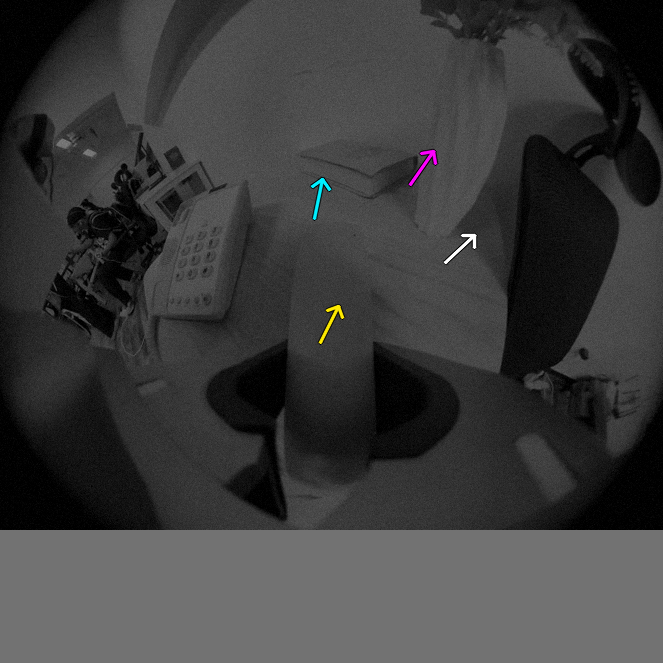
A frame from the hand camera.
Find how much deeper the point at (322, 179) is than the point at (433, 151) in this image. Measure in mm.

204 mm

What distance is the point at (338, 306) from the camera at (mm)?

101 mm

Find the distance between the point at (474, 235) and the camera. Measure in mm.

187 mm

